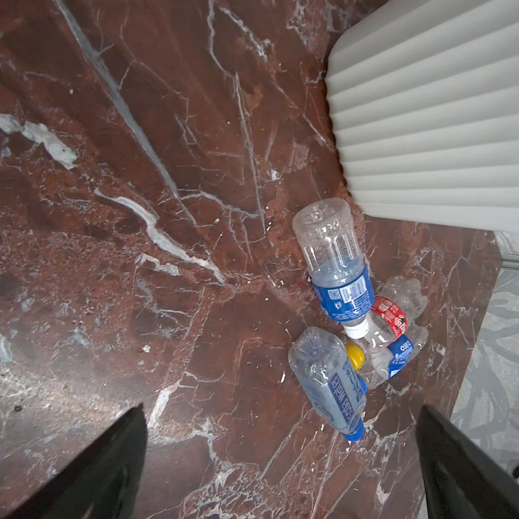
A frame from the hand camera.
Width of the blue-labelled bottle seen at column 332, row 384 greater than 10cm? Write 1 for yes and 0 for no.
Answer: 0
For my depth test, please say which of the yellow cap seen at column 356, row 354 and the blue-labelled bottle seen at column 332, row 384 is the farther object.
Answer: the yellow cap
Estimate how far the yellow cap seen at column 356, row 354 lies from the blue-labelled bottle seen at column 332, row 384 in the physical scene. Measure in centimetres.
Answer: about 6.3cm
